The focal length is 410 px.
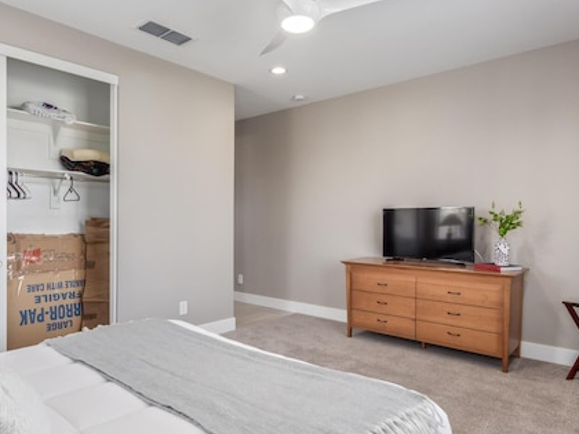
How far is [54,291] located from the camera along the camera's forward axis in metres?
3.10

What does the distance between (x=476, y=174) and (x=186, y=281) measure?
286 centimetres

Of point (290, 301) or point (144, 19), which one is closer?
point (144, 19)

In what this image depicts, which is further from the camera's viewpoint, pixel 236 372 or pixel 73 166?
pixel 73 166

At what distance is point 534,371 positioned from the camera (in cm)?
318

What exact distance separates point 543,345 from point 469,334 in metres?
0.66

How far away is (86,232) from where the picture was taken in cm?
339

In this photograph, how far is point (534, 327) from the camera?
3495 mm

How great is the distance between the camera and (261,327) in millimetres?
4367

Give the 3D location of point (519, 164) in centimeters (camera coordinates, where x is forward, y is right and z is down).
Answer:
(359, 197, -45)

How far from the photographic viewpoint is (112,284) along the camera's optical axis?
10.6 feet

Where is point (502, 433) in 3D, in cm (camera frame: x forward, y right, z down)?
(224, 115, 118)

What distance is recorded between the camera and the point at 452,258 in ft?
12.3

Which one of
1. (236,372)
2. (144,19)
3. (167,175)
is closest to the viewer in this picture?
(236,372)

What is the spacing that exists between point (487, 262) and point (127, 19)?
355 cm

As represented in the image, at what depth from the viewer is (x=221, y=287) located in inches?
163

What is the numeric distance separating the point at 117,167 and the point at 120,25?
1.05 m

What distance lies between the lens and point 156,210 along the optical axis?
3.54 m

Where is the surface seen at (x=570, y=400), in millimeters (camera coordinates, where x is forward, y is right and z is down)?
(2657, 1792, 1176)

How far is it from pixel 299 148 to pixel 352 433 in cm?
428

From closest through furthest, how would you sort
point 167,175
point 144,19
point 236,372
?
point 236,372 → point 144,19 → point 167,175

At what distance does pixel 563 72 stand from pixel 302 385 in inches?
134

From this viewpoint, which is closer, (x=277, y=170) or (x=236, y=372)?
(x=236, y=372)
